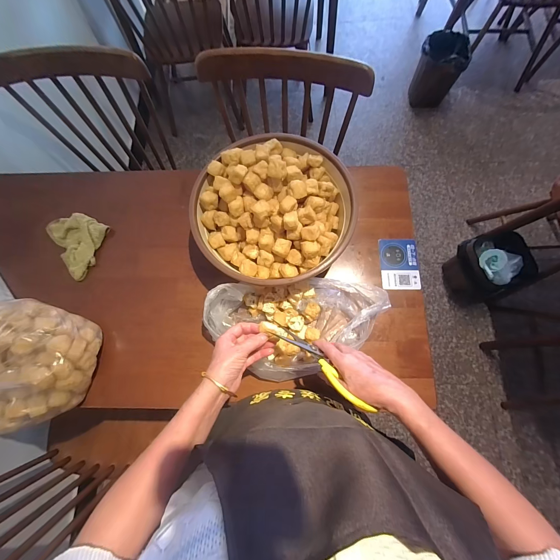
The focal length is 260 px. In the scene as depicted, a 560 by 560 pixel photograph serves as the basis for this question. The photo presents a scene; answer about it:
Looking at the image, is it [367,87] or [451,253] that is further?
[451,253]

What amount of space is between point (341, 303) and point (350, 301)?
21mm

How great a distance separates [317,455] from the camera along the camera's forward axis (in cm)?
24.0

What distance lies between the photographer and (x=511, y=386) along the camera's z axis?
1.37 metres

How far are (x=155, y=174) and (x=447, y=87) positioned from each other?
5.959 ft

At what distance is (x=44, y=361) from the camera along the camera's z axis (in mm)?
494

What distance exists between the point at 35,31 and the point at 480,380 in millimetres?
2468

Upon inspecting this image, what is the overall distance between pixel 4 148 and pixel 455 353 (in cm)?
201.4

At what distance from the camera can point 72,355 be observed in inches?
20.42

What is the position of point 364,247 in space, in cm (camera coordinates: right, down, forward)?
(20.9, -8.2, 64.5)

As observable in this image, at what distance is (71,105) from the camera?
0.79 meters

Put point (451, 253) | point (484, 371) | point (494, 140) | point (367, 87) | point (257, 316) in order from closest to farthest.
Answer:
1. point (257, 316)
2. point (367, 87)
3. point (484, 371)
4. point (451, 253)
5. point (494, 140)

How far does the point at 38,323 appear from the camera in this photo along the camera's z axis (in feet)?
1.70

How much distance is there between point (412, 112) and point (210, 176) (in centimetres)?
174.8

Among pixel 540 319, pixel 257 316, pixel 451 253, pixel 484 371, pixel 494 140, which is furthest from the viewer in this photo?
pixel 494 140

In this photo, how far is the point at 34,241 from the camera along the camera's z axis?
66.2 cm

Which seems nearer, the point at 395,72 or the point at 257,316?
the point at 257,316

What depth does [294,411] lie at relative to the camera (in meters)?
0.34

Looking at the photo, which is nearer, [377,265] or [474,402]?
[377,265]

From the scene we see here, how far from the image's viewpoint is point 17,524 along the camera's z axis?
60.9cm

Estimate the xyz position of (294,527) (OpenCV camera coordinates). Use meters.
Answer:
(0.010, 0.167, 0.176)

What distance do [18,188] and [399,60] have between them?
7.291 feet

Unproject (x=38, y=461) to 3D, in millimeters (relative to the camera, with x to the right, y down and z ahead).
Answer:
(-756, 566, 813)
